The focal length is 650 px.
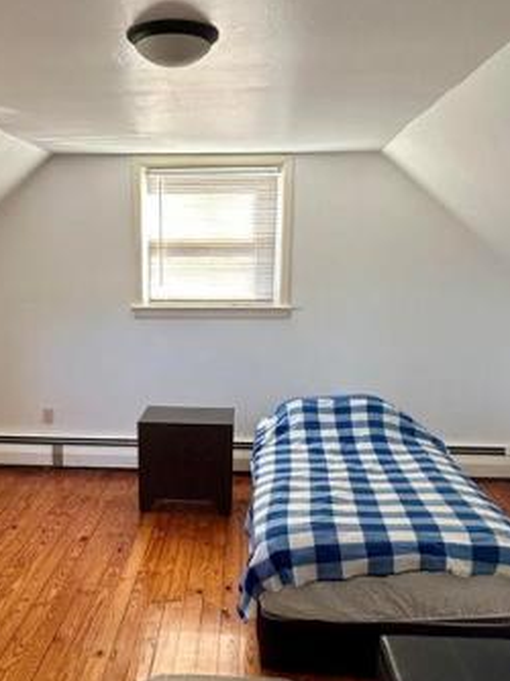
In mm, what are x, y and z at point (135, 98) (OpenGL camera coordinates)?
(-488, 936, -2641)

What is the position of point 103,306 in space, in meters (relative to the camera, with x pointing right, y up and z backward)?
(-1.03, 0.20, -4.26)

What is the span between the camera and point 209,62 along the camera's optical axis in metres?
2.19

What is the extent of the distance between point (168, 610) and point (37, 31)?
84.2 inches

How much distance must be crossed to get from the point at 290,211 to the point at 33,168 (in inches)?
64.2

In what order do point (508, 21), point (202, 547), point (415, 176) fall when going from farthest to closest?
point (415, 176) → point (202, 547) → point (508, 21)

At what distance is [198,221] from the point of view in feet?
14.1

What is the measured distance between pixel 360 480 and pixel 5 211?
112 inches

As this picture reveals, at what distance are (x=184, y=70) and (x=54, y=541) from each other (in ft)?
7.55

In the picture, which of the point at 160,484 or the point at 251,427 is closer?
the point at 160,484

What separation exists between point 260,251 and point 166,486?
5.37ft

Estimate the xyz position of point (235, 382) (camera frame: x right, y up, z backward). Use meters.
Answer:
(-0.15, -0.30, -4.31)

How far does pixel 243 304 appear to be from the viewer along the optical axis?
13.9 feet

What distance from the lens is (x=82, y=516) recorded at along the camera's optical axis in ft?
11.6

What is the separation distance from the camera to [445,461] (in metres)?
3.28

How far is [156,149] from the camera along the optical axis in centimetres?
395

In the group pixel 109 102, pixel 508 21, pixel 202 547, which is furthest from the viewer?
pixel 202 547

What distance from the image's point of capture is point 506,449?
14.1ft

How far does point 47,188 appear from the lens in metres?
4.17

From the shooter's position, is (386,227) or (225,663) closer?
(225,663)

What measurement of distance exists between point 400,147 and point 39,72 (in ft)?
7.10

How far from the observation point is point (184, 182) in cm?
425
